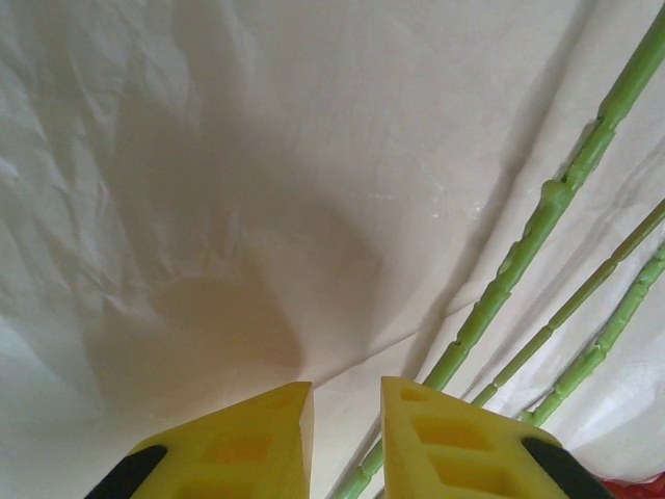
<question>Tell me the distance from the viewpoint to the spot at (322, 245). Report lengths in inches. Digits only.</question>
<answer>3.2</answer>
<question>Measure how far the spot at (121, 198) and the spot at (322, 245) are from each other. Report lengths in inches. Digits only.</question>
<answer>1.5</answer>
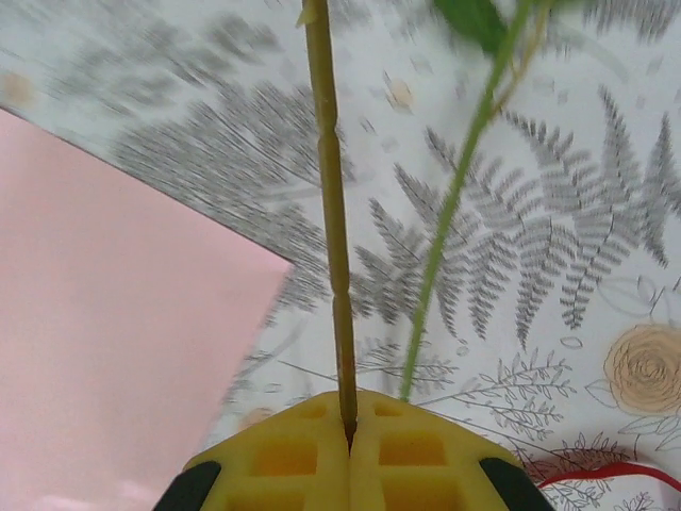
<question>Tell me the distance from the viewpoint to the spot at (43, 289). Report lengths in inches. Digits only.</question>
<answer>7.6</answer>
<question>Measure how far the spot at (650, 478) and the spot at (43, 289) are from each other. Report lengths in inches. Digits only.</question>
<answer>11.4</answer>
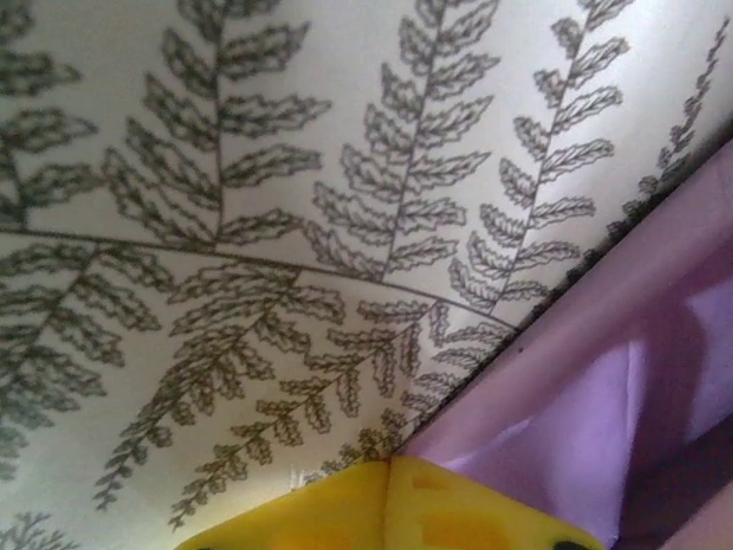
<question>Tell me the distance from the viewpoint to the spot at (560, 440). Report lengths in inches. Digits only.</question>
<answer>3.7</answer>
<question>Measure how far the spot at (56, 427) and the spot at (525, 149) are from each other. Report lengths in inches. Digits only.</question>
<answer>2.3</answer>
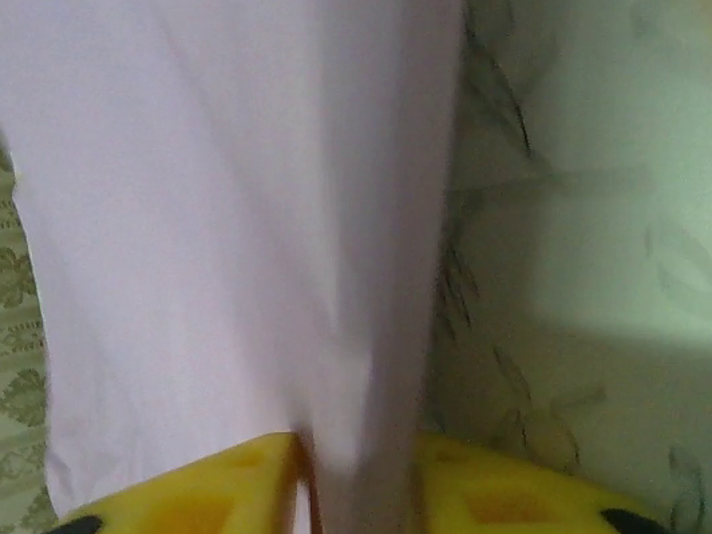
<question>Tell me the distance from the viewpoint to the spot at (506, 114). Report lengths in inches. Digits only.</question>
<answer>2.9</answer>
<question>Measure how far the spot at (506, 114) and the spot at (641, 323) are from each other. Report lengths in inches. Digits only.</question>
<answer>1.3</answer>
